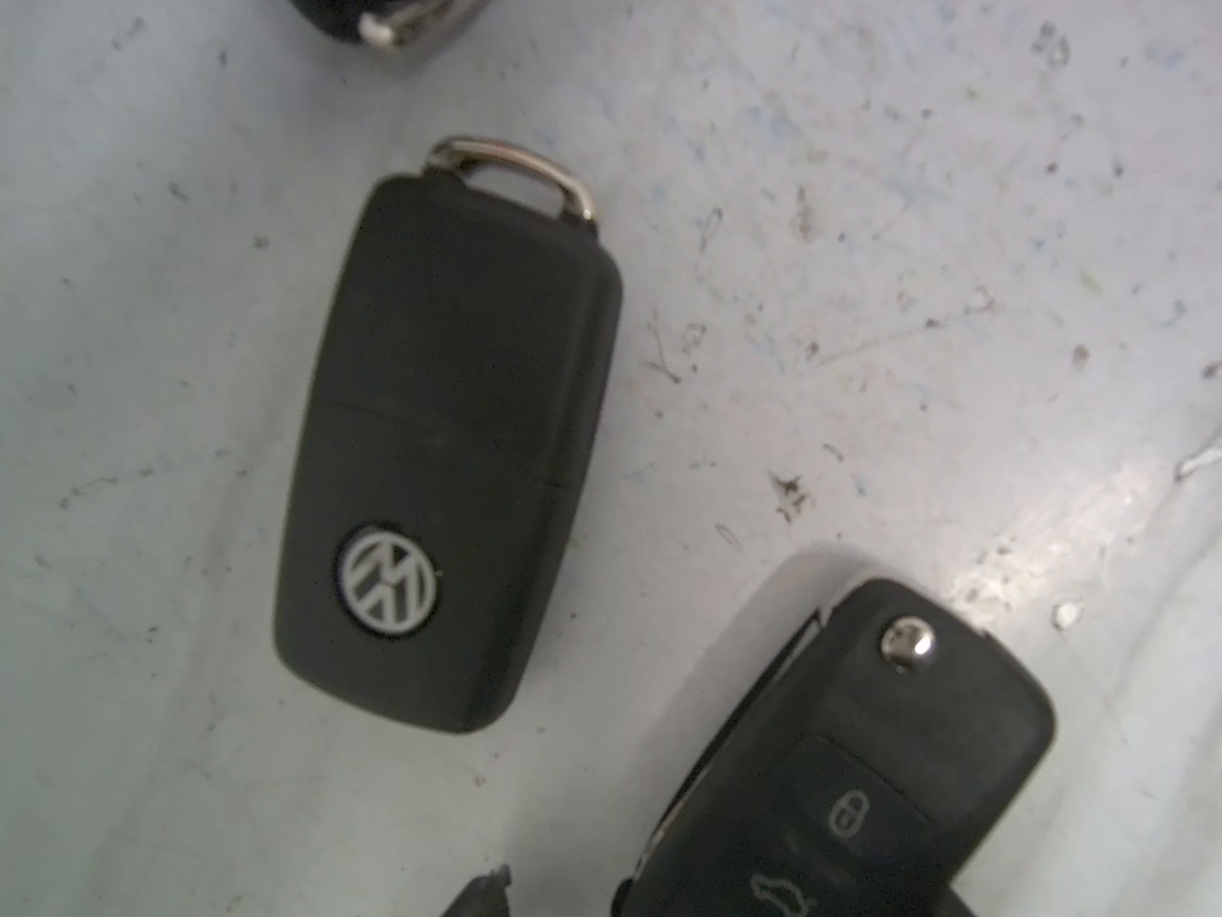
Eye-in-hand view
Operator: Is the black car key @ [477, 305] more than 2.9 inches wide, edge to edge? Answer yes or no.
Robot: No
